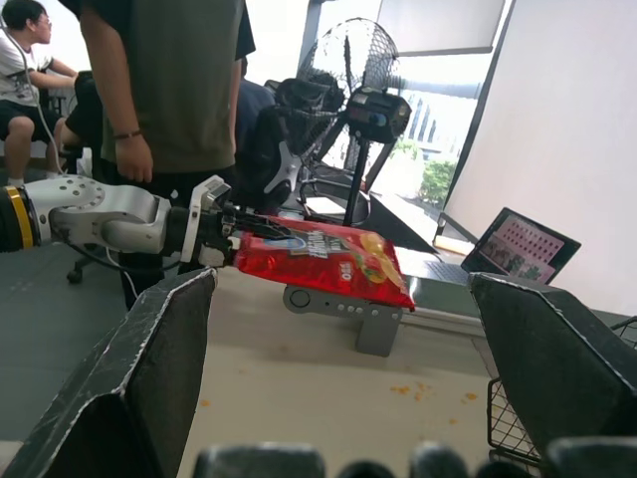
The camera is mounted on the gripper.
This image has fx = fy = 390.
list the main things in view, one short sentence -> A robot arm, a snack bag, a laptop, a standing fan, a wire basket, a table and people.
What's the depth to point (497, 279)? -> 91 mm.
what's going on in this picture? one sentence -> A robot arm holds a packaged snack above a table in an office, with people and a fan in the background.
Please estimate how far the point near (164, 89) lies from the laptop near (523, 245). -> 968 mm.
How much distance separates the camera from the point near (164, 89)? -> 924 mm.
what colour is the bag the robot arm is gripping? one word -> Red
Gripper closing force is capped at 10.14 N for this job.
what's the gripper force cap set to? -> 10.14 N
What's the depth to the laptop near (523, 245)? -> 1006 mm.
